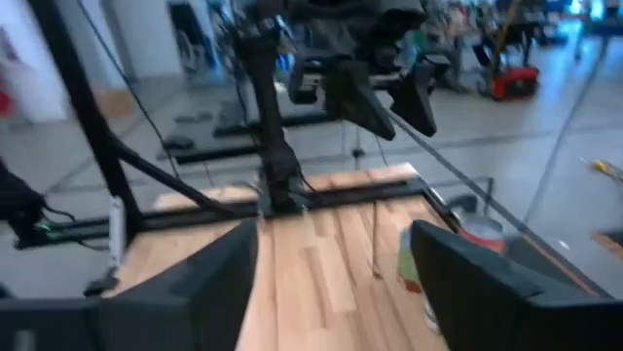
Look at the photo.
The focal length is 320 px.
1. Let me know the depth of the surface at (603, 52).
486 centimeters
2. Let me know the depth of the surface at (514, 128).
327 centimeters
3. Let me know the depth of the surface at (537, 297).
6 centimeters
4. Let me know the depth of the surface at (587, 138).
293 centimeters
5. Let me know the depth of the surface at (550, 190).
230 centimeters
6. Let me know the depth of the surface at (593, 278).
159 centimeters
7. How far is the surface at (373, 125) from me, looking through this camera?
30 centimeters
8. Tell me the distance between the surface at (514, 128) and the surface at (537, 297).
386 centimeters
